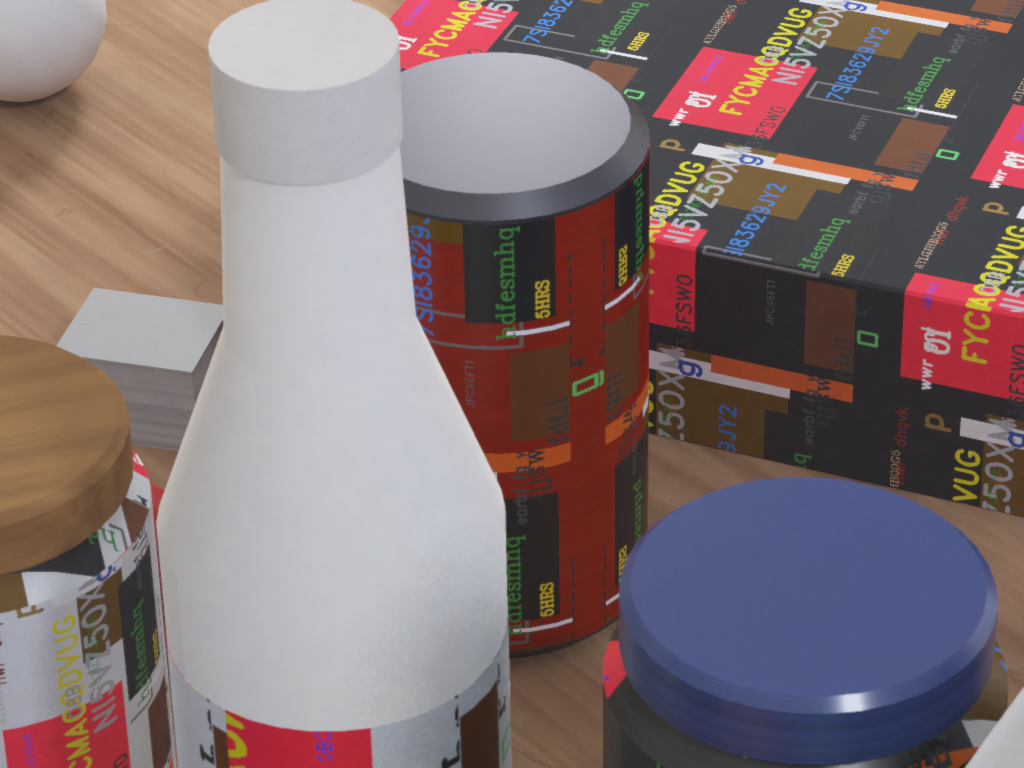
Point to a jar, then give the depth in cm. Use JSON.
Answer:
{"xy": [802, 635], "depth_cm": 60.4}

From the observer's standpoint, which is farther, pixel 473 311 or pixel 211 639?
pixel 473 311

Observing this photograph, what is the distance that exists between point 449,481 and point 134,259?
14.01 inches

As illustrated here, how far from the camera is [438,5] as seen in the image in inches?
36.80

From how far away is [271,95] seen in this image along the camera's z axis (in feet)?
1.822

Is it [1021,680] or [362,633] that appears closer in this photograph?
[362,633]

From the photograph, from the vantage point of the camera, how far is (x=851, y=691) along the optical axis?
0.591 metres

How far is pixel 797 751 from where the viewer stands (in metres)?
0.595

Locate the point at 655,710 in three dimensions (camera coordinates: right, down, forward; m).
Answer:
(0.024, 0.055, 0.608)

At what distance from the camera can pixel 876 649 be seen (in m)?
0.600

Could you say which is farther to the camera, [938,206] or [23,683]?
[938,206]

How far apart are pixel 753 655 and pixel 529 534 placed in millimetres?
185

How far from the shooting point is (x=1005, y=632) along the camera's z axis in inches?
31.85

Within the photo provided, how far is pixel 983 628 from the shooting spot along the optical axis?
0.606 m

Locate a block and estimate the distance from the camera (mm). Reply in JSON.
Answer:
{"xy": [149, 356], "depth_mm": 862}

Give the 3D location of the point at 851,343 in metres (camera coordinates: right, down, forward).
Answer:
(0.079, -0.009, 0.835)

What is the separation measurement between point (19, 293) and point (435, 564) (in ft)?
1.160

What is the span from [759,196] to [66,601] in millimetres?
233

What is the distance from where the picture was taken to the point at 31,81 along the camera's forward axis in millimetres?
988
